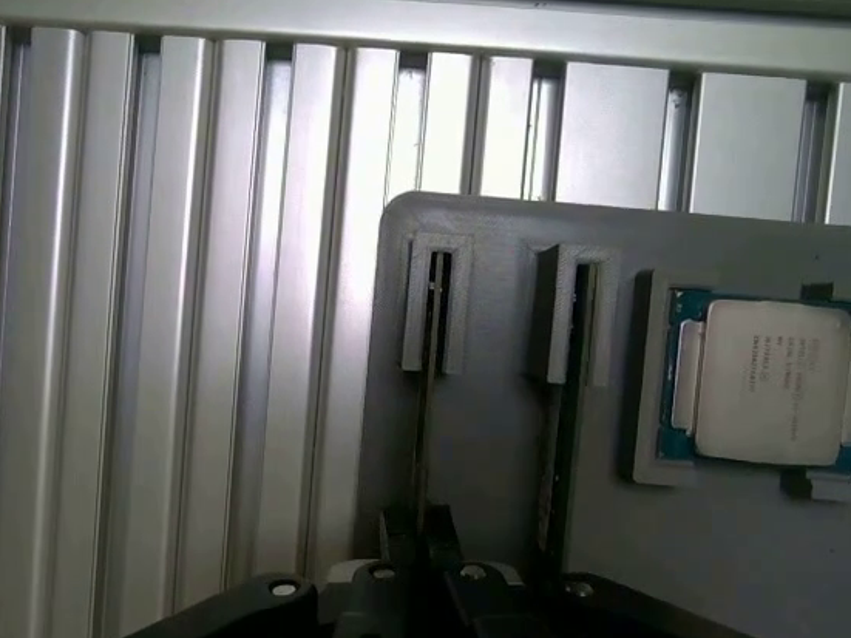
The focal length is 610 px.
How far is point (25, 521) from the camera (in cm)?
18.6
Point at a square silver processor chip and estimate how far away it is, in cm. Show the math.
Position in the image: (776, 359)
Endpoints: (764, 462), (782, 304)
Span in the image = √((782 - 764)² + (462 - 304)²) = 159 px
Actual span ≈ 4.2 cm
Depth = focal length × actual span / span in the image = 610 × 4.2 / 159 = 16.1 cm
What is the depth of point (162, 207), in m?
0.18
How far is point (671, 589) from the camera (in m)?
0.17
